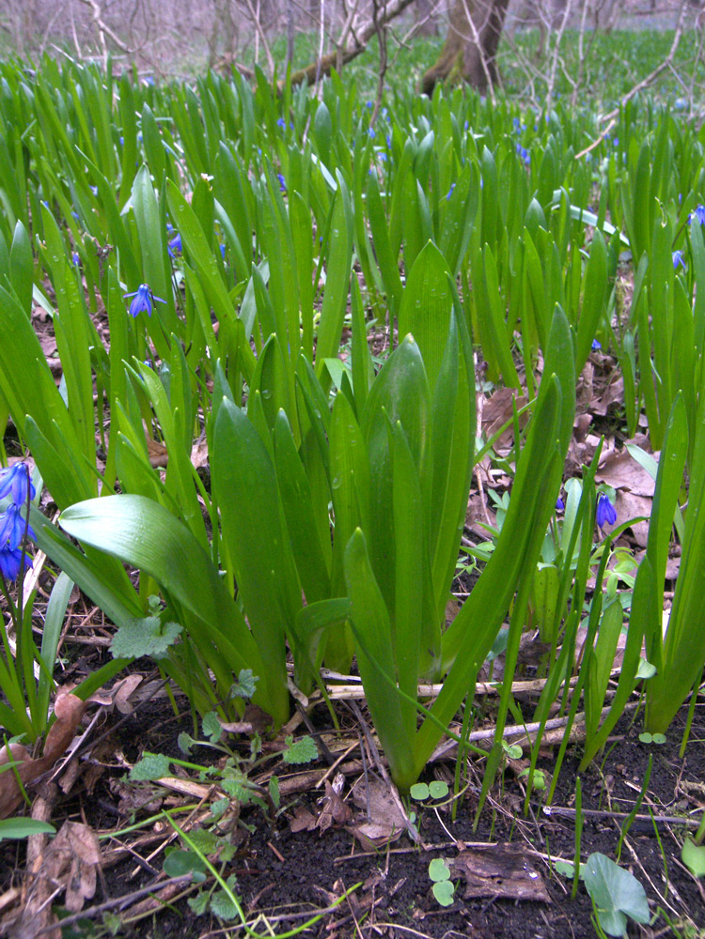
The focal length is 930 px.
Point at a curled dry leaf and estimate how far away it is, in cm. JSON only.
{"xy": [499, 873], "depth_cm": 34.3}
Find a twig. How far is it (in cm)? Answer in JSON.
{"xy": [120, 900], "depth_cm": 33.0}
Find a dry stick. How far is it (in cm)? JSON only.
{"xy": [385, 775], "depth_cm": 37.7}
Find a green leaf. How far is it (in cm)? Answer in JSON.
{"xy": [173, 572], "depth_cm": 32.5}
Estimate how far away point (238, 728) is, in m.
0.39
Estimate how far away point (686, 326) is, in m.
0.47
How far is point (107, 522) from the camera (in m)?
0.31
